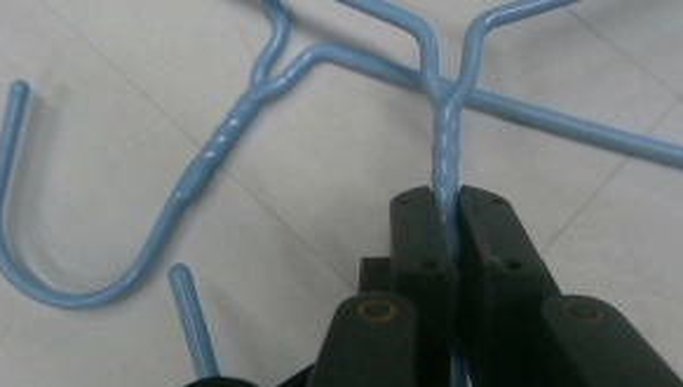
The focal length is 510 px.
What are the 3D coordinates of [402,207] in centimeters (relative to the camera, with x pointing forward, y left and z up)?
(9.5, -1.2, -0.3)

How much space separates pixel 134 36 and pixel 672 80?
0.147 meters

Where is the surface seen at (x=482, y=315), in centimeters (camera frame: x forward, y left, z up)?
(7.3, -2.1, -1.8)

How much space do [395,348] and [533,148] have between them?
8.5 centimetres

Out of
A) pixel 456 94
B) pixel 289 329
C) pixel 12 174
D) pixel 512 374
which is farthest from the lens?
pixel 12 174

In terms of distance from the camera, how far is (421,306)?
0.243ft

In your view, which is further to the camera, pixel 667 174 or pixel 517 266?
pixel 667 174

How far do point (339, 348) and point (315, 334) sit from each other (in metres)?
0.076

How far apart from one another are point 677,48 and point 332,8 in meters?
0.091

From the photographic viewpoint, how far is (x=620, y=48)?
12.5 centimetres

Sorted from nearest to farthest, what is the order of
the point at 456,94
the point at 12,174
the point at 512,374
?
the point at 512,374
the point at 456,94
the point at 12,174

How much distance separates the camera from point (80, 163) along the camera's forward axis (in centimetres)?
15.3

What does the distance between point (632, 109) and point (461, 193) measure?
0.201ft

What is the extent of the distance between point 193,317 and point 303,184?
46 mm

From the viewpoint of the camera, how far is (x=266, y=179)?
142 millimetres

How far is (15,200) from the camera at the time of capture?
6.16 inches

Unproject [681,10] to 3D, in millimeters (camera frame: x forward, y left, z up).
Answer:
(123, -88, 47)

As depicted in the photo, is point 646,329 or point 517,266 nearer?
point 517,266

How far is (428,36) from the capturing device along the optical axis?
133mm

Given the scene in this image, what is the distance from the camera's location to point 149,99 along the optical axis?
15.1 cm

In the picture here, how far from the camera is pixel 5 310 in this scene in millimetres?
154

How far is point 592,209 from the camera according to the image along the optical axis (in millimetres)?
124

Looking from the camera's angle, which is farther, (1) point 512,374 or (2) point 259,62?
(2) point 259,62
